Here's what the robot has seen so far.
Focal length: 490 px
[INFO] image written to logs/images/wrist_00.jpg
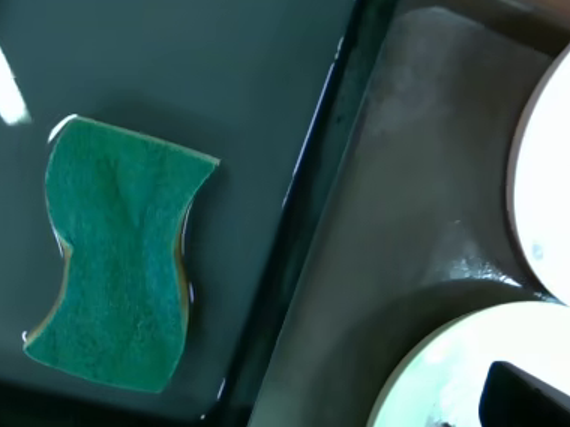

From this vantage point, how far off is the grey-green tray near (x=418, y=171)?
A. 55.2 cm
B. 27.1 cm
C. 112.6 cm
B. 27.1 cm
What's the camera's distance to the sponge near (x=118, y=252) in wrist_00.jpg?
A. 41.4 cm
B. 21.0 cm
B. 21.0 cm
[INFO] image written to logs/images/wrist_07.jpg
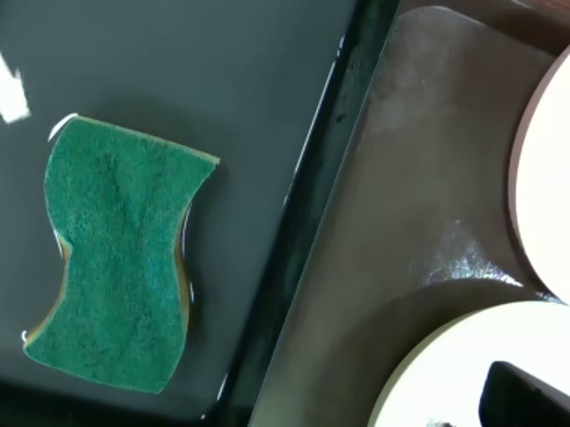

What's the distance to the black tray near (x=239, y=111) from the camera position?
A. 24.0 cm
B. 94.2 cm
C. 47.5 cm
A. 24.0 cm
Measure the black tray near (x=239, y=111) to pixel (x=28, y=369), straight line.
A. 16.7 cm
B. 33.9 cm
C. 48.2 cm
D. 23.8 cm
A. 16.7 cm
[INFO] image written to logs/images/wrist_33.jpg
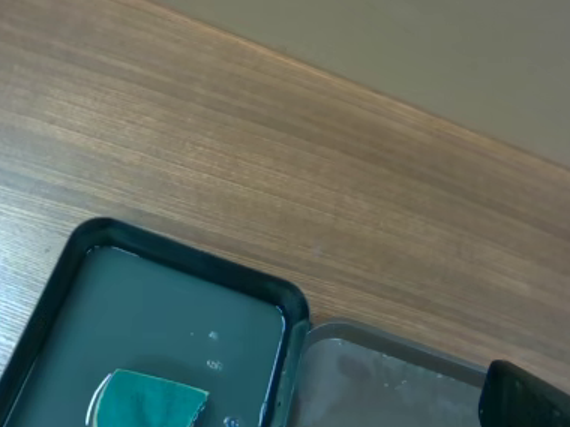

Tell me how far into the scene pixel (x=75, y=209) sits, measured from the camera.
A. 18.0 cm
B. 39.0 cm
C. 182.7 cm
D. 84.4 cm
B. 39.0 cm
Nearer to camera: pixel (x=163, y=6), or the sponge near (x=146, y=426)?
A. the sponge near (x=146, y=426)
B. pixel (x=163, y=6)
A. the sponge near (x=146, y=426)
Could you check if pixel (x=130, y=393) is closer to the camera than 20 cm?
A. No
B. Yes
A. No
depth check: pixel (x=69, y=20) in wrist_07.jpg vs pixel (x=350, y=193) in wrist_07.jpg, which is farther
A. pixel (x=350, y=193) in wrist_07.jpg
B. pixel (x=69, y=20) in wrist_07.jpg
A. pixel (x=350, y=193) in wrist_07.jpg
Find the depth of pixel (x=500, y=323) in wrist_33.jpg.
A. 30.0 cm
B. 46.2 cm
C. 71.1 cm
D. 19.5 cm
B. 46.2 cm
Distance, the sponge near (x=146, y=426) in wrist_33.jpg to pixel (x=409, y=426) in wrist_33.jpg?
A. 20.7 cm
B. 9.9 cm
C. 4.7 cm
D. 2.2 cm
A. 20.7 cm
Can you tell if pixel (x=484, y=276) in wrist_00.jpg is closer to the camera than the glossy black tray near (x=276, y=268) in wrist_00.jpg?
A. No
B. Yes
A. No
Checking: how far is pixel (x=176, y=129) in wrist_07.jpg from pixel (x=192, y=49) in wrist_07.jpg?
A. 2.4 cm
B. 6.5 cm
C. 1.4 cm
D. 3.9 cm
D. 3.9 cm
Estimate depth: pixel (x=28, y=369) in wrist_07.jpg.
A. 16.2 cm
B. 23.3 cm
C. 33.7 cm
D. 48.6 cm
B. 23.3 cm
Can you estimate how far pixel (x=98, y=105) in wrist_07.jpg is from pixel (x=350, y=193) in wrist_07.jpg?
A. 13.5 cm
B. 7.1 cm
A. 13.5 cm
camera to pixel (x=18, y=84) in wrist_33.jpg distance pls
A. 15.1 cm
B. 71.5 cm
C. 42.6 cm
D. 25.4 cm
C. 42.6 cm
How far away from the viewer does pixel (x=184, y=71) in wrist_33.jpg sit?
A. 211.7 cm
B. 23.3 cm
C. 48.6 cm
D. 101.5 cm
C. 48.6 cm
